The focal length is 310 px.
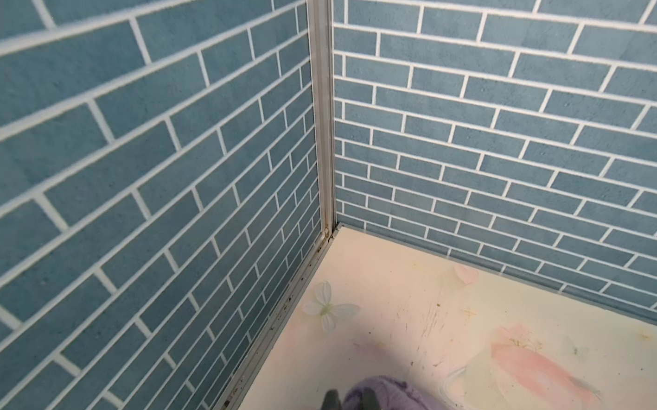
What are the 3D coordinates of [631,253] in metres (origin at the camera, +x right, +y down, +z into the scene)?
(0.565, 0.085, 0.539)

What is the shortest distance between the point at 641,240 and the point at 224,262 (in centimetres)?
71.7

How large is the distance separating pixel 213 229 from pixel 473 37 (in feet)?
1.497

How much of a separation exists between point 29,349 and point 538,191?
699 mm

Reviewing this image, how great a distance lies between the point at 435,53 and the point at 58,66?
0.462 m

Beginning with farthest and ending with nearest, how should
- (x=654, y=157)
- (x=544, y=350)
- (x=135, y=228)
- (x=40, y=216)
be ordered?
(x=544, y=350) > (x=654, y=157) > (x=135, y=228) > (x=40, y=216)

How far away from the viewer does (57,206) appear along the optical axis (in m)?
0.256

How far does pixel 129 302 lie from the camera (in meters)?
0.337

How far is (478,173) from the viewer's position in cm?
57.9

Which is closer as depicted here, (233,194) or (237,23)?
(237,23)

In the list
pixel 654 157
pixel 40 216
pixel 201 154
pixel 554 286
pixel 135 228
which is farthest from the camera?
pixel 554 286

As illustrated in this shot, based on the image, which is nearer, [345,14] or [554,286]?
[345,14]

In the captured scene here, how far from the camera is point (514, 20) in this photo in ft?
1.401

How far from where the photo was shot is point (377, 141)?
0.635 m

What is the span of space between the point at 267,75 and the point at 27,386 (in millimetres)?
400

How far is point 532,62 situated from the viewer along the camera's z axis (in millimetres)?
444

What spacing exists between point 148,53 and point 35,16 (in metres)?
0.079

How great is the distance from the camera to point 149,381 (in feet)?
1.285

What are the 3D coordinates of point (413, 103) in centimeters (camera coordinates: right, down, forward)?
(15.4, -16.7, 55.8)

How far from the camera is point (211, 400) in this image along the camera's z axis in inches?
21.15

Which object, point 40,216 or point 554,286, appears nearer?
point 40,216

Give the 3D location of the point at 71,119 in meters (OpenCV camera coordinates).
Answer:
(-0.192, -0.059, 0.251)

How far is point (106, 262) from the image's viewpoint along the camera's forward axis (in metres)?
0.304
